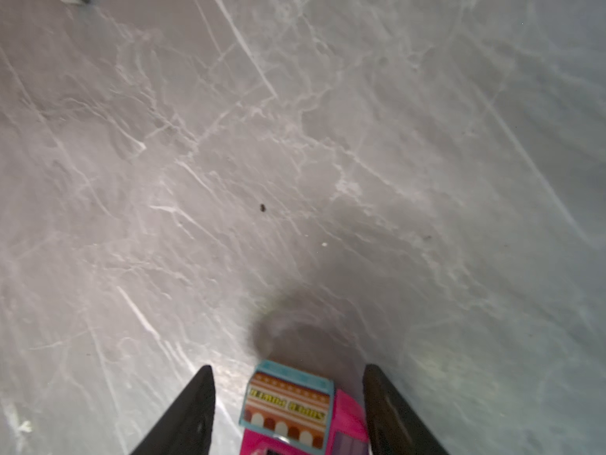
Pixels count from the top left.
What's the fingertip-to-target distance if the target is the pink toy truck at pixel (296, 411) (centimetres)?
1.0 centimetres
